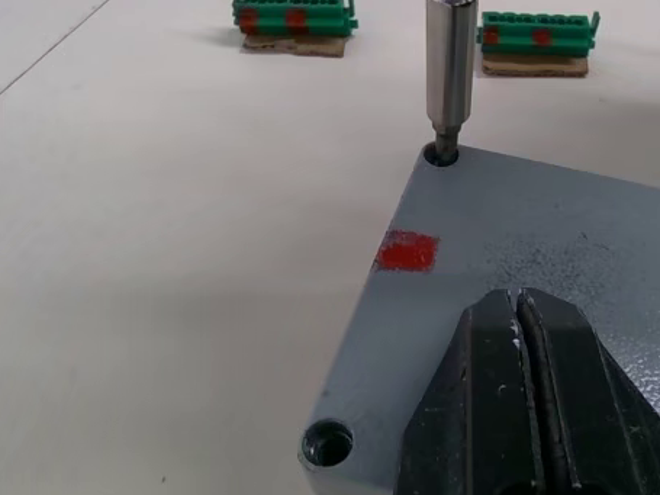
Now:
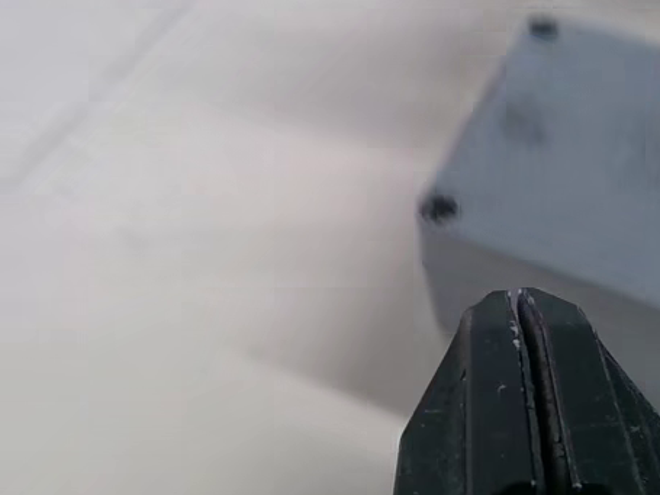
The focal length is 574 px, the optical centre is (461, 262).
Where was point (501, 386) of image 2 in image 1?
on the gripper
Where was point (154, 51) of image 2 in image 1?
out of view
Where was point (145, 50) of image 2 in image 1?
out of view
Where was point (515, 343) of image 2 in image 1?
on the gripper
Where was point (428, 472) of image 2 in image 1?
on the gripper
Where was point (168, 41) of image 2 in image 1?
out of view
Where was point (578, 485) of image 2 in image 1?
on the gripper
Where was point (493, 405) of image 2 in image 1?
on the gripper
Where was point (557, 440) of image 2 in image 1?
on the gripper
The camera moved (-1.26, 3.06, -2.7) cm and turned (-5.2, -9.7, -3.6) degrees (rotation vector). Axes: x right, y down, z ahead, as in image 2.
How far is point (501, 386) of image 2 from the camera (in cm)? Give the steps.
Same point in image 1: it moves with the camera, so can't triangulate
Depth ≈ 6.6 cm
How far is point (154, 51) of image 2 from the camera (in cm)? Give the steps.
Same point in image 1: out of view, so can't triangulate
Depth ≈ 25.6 cm
